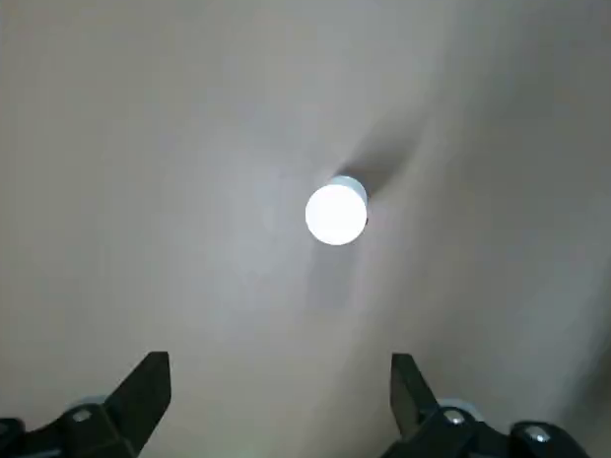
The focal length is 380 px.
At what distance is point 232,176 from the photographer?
1.852 feet

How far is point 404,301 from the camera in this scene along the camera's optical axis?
563 mm

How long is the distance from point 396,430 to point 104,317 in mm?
523

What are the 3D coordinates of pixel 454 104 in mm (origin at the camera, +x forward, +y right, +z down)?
(500, 194, -162)

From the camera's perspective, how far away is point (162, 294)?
2.043 feet

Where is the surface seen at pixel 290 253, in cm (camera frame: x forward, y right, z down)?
(57.5, -2.3, 3.7)

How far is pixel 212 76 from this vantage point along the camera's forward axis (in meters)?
0.540

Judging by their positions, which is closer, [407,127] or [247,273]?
[407,127]

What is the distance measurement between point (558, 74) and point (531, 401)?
459 mm

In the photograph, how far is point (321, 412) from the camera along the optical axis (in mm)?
622

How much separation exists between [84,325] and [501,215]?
2.275ft

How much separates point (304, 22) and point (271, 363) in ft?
1.670

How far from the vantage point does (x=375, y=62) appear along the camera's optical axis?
504mm

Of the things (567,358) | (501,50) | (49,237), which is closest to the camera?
(501,50)

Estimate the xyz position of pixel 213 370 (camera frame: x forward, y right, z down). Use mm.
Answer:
(637, -155, 239)

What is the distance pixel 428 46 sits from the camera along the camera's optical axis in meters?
0.491

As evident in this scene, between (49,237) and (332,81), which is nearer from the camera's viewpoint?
(332,81)

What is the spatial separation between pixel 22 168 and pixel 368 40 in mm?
574

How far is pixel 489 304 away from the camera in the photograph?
545 millimetres

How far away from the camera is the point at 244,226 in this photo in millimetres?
577

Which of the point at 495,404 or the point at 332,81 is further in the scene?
the point at 495,404

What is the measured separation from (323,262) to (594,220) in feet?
1.200

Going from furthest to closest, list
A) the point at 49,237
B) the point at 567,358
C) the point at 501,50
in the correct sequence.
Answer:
the point at 49,237
the point at 567,358
the point at 501,50
